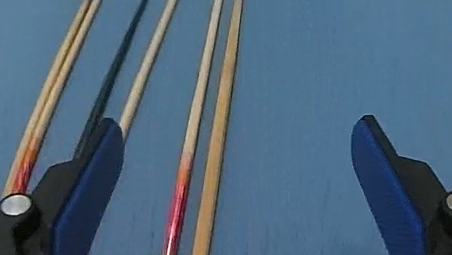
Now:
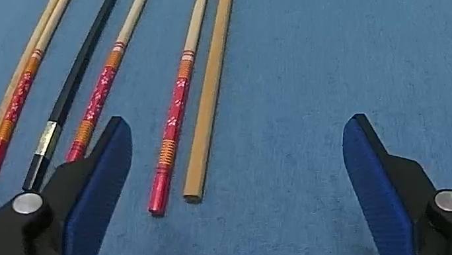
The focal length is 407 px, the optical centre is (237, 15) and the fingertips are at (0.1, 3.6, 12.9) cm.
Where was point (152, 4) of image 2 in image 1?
[151, 92]
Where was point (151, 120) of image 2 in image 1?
[151, 225]
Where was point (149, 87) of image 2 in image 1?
[148, 187]
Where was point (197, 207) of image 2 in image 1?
out of view
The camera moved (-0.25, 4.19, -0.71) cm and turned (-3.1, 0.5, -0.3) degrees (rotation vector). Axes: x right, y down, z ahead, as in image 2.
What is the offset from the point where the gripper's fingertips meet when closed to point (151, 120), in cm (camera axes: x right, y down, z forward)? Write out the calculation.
Same point in image 1: (151, 225)
Lens distortion: too large to triangulate
Depth ≈ 19.2 cm
Right of the camera ≈ -4.2 cm
Down from the camera ≈ 5.1 cm
From the fingertips = (right, down, depth) - fingertips = (-4.2, 5.1, 19.2) - (0.1, 3.6, 12.9) = (-4.3, 1.5, 6.3) cm
If I closed now, would that point be between the fingertips? no
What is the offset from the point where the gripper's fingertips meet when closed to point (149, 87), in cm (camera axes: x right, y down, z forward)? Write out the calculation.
Same point in image 1: (148, 187)
Lens distortion: too large to triangulate
Depth ≈ 20.7 cm
Right of the camera = (x - centre x) · depth / focal length = (149 - 237) · 20.7 / 407 = -4.5 cm
Down from the camera = (y - centre y) · depth / focal length = (87 - 15) · 20.7 / 407 = 3.7 cm
From the fingertips = (right, down, depth) - fingertips = (-4.5, 3.7, 20.7) - (0.1, 3.6, 12.9) = (-4.6, 0.1, 7.8) cm
If I closed now, would that point be between the fingertips? no
